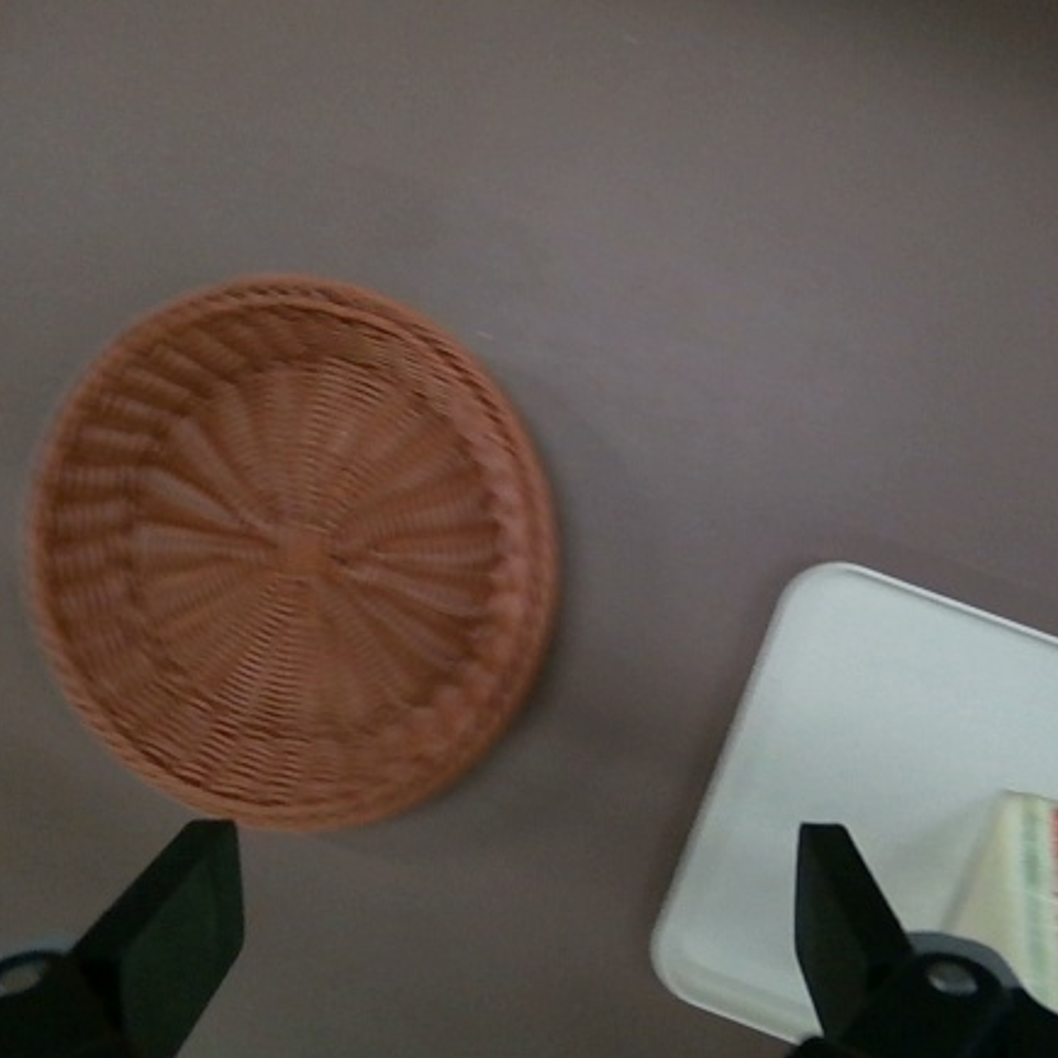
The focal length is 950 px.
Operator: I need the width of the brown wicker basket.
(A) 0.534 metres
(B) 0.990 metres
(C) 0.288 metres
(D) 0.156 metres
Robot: (C) 0.288 metres
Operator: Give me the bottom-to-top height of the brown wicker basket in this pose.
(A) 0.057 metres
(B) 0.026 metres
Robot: (A) 0.057 metres
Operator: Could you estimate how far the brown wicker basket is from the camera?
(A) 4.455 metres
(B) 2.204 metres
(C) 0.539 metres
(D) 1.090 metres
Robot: (C) 0.539 metres
